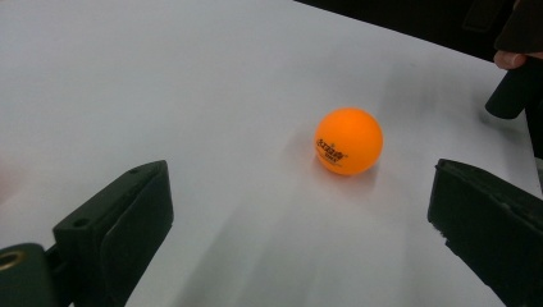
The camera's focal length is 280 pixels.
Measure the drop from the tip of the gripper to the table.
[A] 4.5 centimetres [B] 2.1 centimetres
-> A
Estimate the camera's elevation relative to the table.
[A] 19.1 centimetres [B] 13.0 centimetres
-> B
